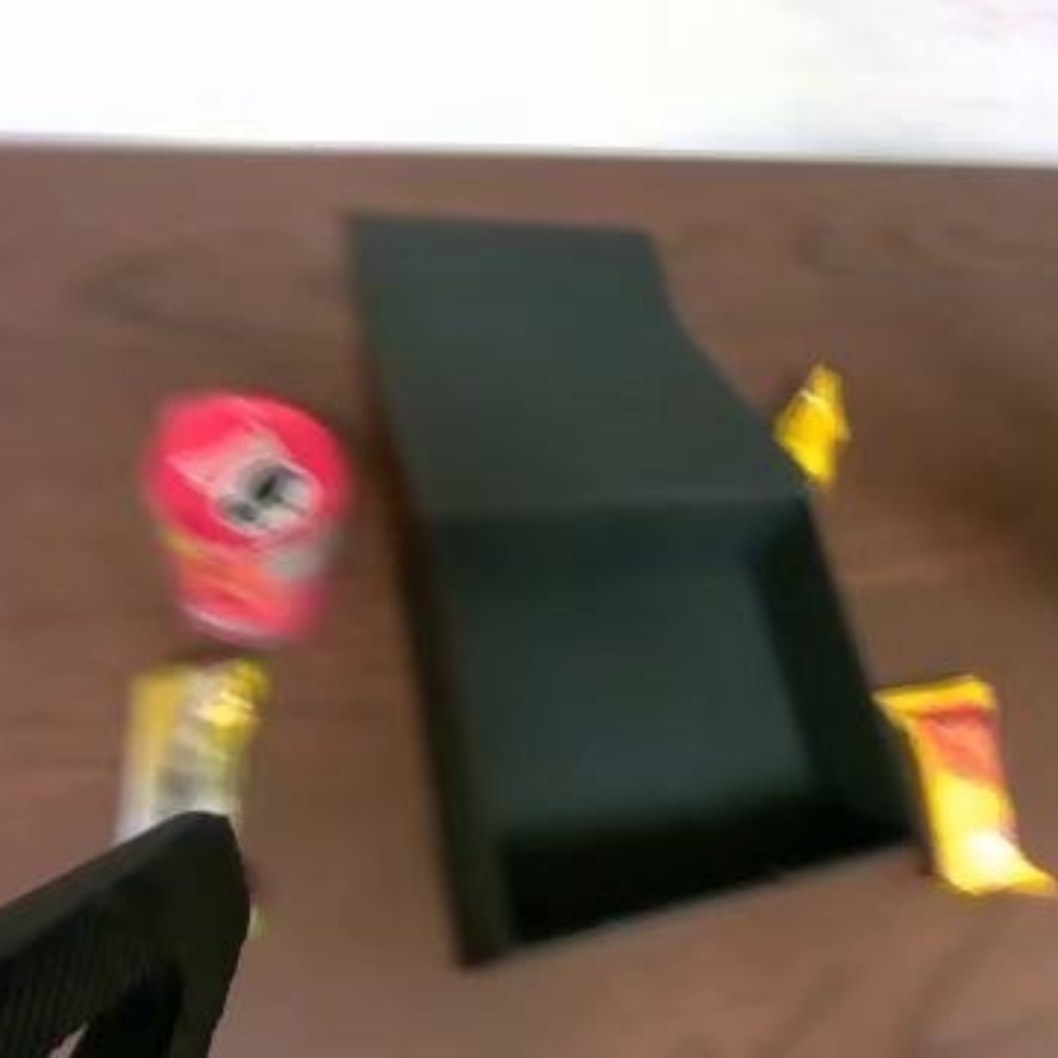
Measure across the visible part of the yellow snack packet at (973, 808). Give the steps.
Real size ~ 11.1 cm
Edges: (931, 686), (1001, 889)
Size in the image = sqrt((1001 - 931)**2 + (889 - 686)**2) = 215 px
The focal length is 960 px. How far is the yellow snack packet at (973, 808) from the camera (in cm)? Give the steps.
Depth = focal length * real size / size in the image = 960 * 11.1 / 215 = 49.6 cm
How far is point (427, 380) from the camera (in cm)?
48.9
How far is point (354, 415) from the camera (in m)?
0.50
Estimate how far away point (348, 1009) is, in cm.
38.5
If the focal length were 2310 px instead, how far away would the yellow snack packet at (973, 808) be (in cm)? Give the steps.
Depth = focal length * real size / size in the image = 2310 * 11.1 / 215 = 119.3 cm
